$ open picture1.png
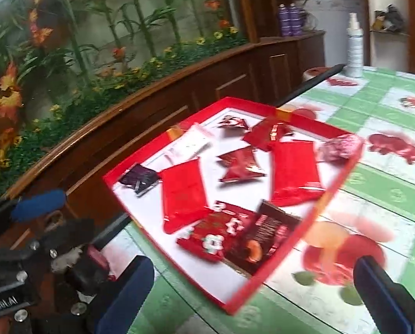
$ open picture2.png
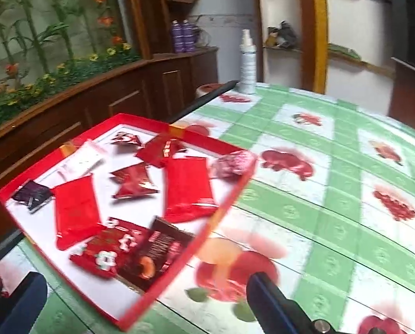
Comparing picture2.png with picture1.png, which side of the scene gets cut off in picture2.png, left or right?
Left.

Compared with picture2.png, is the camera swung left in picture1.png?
Yes.

